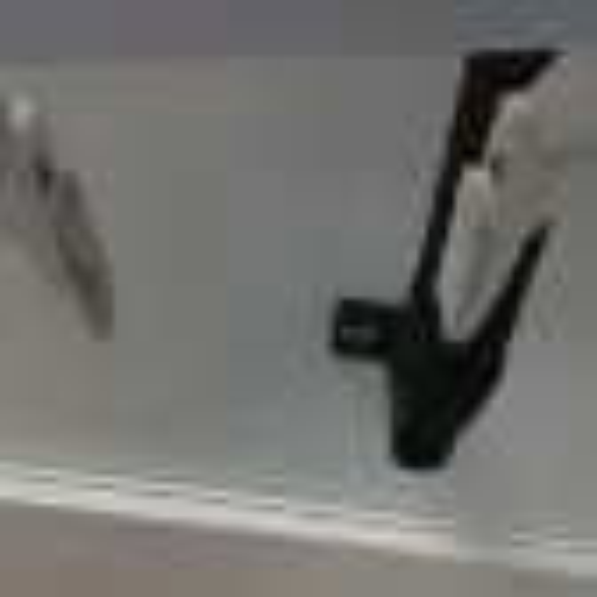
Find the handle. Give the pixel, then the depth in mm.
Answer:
(358,330), 274 mm

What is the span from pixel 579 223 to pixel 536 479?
0.392 ft

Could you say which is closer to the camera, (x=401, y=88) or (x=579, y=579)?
(x=401, y=88)

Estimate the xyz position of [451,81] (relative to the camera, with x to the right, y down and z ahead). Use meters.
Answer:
(0.045, -0.067, 0.231)

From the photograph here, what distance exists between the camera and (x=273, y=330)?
28.2cm

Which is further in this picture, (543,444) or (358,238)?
(543,444)

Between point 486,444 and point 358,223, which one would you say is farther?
point 486,444

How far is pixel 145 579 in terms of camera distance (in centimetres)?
34.4

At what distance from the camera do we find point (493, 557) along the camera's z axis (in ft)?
1.083

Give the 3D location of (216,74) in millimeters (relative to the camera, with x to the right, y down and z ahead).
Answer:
(-28, -70, 233)

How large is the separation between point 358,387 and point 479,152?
0.475ft

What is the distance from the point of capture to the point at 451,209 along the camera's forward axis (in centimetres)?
17.8

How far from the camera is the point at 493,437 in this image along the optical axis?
12.02 inches

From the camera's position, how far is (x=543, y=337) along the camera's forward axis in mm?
279

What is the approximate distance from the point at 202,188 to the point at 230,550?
16.9cm

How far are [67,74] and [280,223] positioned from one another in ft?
0.270

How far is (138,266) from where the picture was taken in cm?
27.1

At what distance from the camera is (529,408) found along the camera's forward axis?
0.297 metres
